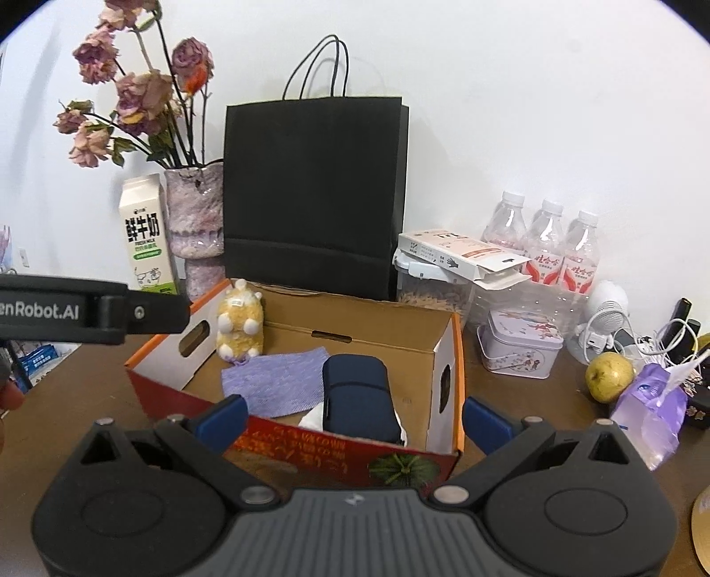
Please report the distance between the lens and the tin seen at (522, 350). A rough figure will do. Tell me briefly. Around 0.39m.
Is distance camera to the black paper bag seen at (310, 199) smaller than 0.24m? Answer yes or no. no
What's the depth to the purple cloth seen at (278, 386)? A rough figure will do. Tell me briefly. The purple cloth seen at (278, 386) sits about 0.37m away.
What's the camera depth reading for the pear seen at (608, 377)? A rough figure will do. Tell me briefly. The depth is 0.33m.
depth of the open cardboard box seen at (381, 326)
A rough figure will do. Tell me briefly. About 0.45m from the camera.
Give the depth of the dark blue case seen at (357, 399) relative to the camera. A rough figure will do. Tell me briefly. About 0.31m from the camera.
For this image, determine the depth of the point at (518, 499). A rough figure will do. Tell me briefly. I'd estimate 0.05m.
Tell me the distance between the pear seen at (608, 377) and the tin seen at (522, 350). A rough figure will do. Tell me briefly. roughly 0.13m
